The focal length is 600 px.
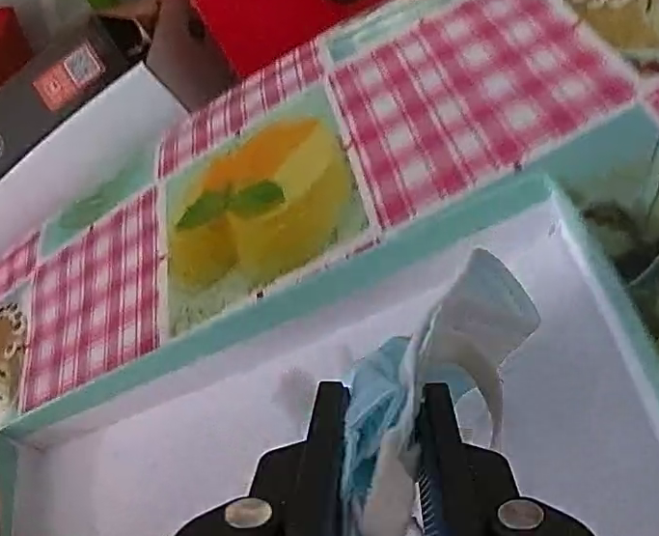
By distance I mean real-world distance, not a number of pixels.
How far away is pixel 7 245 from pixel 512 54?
1.482 feet

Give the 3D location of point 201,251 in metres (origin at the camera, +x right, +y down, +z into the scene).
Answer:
(-0.066, -0.008, 0.300)

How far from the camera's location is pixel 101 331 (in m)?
0.313

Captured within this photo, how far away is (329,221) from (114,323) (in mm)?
137

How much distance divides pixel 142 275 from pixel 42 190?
20.6 cm

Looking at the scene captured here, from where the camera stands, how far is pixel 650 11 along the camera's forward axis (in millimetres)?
228

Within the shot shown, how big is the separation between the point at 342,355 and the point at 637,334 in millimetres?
112

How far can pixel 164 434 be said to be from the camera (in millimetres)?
245

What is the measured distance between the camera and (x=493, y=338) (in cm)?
14.0

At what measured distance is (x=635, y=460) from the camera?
0.482 feet

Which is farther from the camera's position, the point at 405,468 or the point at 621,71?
the point at 621,71

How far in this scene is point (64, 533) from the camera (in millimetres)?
247

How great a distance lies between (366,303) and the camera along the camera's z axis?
0.720 ft

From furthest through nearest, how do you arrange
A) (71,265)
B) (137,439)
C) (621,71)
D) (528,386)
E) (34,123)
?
(34,123) → (71,265) → (137,439) → (621,71) → (528,386)

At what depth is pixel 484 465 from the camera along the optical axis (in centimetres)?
9.2

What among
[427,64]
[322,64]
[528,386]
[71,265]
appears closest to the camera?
[528,386]

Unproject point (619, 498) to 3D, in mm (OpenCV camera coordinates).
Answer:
(80, 66, 144)

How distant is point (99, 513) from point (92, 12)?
2.023 ft

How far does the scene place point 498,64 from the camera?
0.853 ft

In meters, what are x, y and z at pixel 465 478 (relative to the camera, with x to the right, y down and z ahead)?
(0.020, 0.032, 0.085)

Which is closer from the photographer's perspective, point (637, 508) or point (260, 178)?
point (637, 508)

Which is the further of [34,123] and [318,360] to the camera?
[34,123]

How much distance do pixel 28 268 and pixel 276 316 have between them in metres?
0.267
